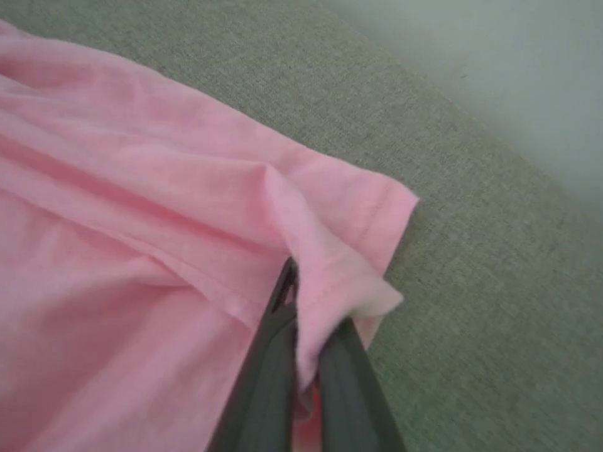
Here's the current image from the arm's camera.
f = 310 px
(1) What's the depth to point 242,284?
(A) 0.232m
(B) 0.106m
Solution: B
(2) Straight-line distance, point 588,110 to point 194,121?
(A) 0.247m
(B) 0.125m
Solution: A
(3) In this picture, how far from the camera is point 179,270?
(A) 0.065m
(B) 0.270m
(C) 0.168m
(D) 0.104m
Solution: D
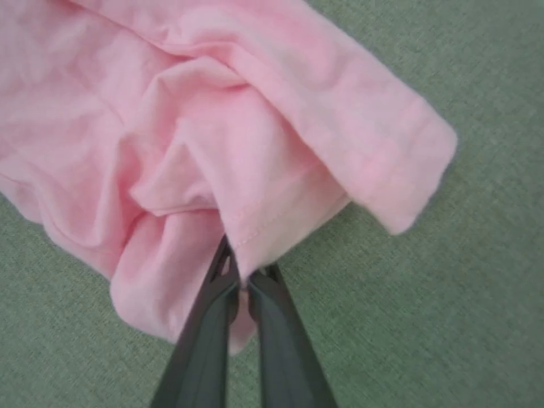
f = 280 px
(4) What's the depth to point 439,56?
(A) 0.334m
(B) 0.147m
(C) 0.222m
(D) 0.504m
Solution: B
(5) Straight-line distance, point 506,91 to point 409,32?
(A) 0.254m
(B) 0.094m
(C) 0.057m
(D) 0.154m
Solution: C
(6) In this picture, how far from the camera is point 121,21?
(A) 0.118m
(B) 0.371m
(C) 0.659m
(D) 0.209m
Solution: A
